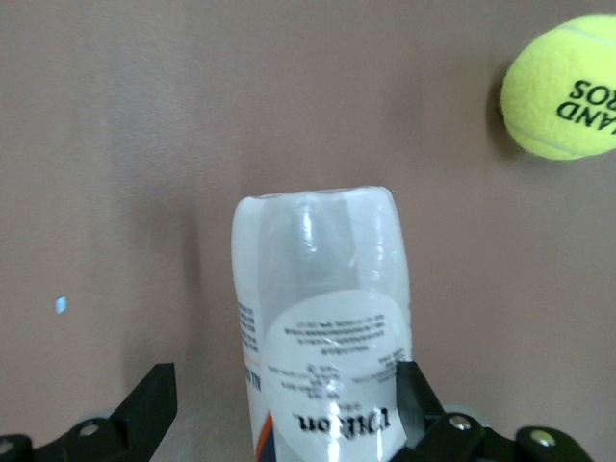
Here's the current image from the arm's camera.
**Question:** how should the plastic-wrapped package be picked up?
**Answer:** grip it gently around its sides

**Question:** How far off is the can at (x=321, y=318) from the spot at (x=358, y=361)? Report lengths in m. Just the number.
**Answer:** 0.021

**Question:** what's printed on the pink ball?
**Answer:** the ball is actually yellow-green

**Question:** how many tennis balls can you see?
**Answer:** just one

